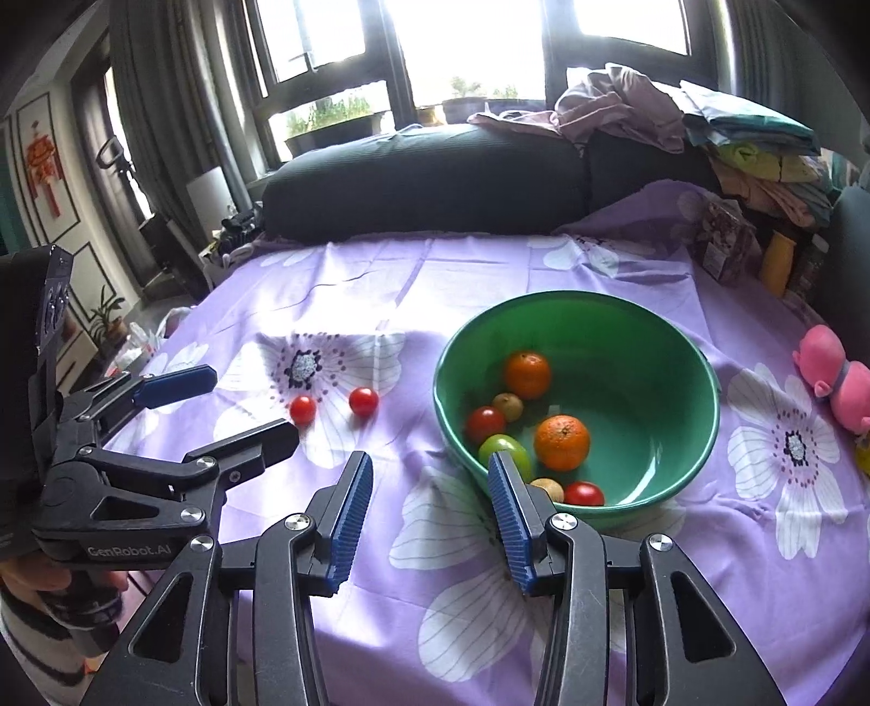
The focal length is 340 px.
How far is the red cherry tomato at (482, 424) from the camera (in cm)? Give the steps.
True size ~ 3.3 cm
Edges: (466, 433), (503, 414)
Size in pixels = sqrt((503 - 466)**2 + (433 - 414)**2) = 42 px
Depth = focal length * true size / size in pixels = 340 * 3.3 / 42 = 26.7 cm
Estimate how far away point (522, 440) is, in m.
0.26
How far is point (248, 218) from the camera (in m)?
0.76
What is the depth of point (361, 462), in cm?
11.3
